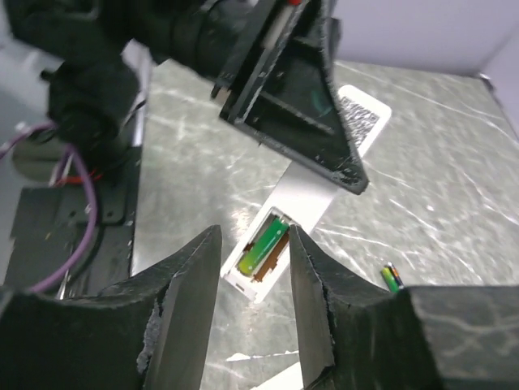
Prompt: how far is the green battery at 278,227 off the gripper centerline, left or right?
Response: Right: 1.3 cm.

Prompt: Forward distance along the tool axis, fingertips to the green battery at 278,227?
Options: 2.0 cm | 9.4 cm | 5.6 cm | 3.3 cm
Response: 3.3 cm

